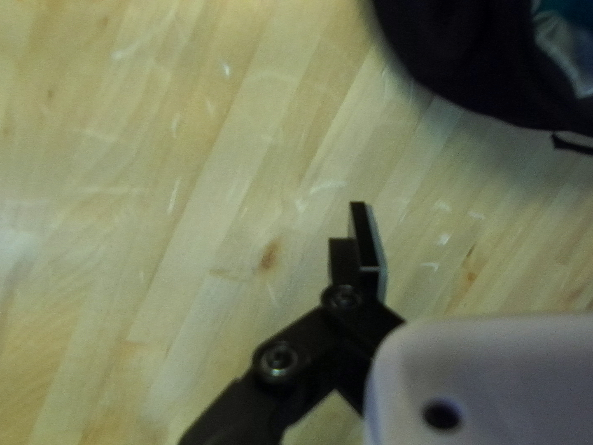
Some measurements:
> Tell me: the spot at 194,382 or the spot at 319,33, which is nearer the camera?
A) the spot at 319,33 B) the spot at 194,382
A
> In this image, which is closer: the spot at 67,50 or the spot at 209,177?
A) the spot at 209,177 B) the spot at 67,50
B
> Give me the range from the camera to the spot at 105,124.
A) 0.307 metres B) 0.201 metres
B
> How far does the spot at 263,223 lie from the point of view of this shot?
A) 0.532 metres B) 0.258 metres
B
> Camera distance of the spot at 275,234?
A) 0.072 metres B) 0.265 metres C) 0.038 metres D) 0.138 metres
B
